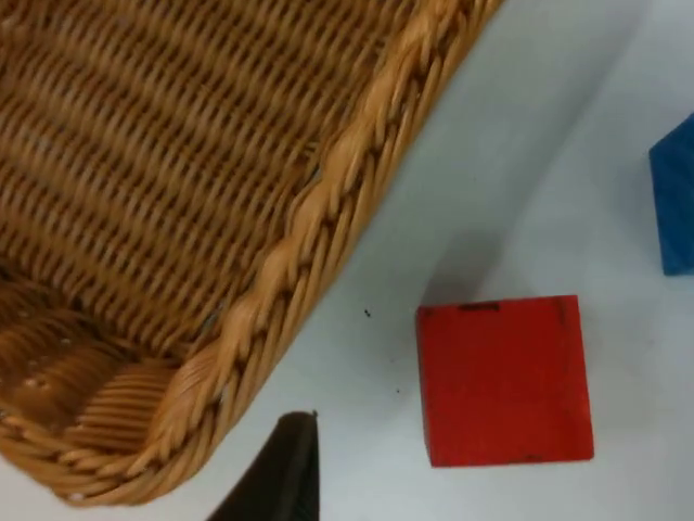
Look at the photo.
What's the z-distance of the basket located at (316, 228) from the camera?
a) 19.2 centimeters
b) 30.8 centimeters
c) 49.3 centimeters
a) 19.2 centimeters
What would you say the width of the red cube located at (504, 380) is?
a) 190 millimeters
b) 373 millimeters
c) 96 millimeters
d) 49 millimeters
d) 49 millimeters
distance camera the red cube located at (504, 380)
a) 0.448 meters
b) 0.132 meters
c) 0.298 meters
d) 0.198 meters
d) 0.198 meters
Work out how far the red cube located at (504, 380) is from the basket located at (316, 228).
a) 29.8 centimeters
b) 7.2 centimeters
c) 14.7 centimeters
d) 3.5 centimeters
b) 7.2 centimeters
